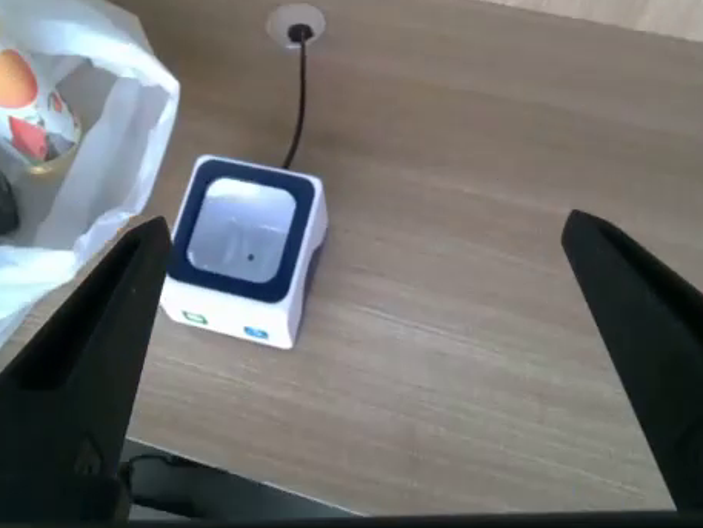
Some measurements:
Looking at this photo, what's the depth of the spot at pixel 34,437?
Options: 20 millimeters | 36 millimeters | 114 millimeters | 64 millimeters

64 millimeters

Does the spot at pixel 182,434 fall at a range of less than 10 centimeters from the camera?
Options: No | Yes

No

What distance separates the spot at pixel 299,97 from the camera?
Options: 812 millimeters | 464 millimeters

464 millimeters

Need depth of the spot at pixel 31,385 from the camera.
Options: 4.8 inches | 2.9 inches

2.9 inches

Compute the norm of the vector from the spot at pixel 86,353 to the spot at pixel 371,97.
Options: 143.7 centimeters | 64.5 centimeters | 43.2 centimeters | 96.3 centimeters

43.2 centimeters

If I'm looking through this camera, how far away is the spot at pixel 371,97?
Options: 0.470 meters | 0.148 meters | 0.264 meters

0.470 meters

